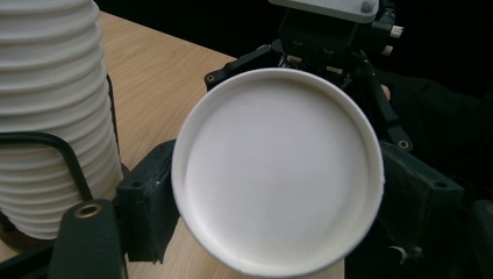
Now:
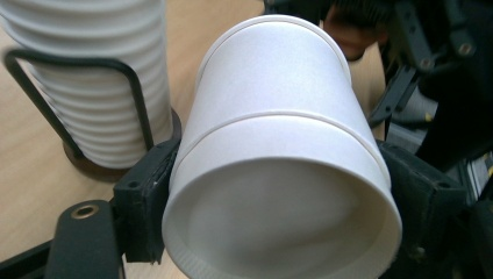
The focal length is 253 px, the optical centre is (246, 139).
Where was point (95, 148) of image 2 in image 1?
[28, 220]
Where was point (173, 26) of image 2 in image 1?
[136, 81]
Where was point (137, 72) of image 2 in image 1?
[71, 143]
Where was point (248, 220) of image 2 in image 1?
out of view
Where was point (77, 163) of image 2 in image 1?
[6, 237]
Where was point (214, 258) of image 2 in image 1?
out of view
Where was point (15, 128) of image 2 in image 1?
out of view
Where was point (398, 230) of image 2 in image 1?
on the gripper
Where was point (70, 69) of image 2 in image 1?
out of view
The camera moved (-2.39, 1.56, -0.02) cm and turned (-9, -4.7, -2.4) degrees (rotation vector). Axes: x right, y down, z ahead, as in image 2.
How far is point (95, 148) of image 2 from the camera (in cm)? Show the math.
Match in image 1: (28, 220)
Lens distortion: small
Without the rotation = (28, 220) rotated by (9, 4.7, 2.4) degrees = (66, 167)
Shift in x = 66 - 95 = -29 px
Pixels from centre = 66 - 246 = -180 px
Depth = (focal length * move right - pixels from centre * move ahead) / shift = (253 * (-2.39) - (-180) * (-0.02)) / (-29) = (-604.67 - 3.6) / (-29) = -608.27 / (-29) = 21.0 cm
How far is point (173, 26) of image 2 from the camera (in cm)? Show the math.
Match in image 1: (136, 81)
Lens distortion: small
Without the rotation = (136, 81) rotated by (9, 4.7, 2.4) degrees = (158, 36)
Shift in x = 158 - 173 = -15 px
Pixels from centre = 158 - 246 = -88 px
Depth = (focal length * move right - pixels from centre * move ahead) / shift = (253 * (-2.39) - (-88) * (-0.02)) / (-15) = (-604.67 - 1.76) / (-15) = -606.43 / (-15) = 40.4 cm
